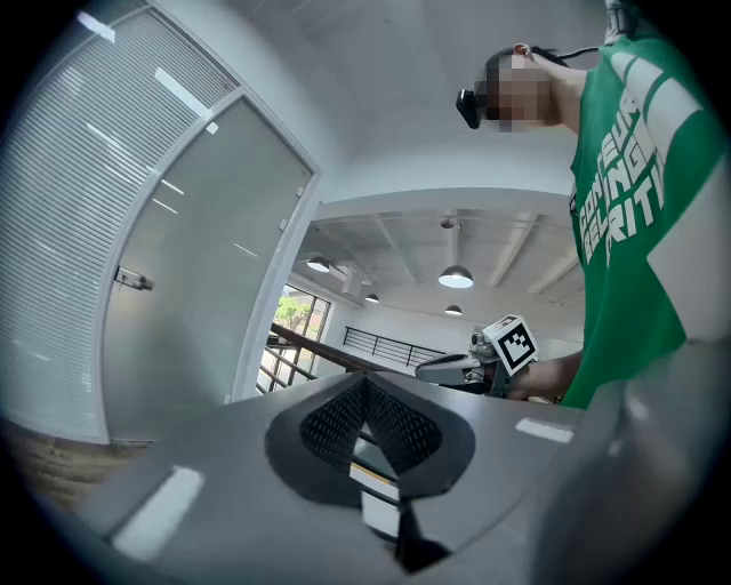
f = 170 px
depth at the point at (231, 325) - 0.85 m.
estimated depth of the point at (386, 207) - 1.24 m.
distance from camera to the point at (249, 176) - 0.81 m.
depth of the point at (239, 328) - 0.89 m.
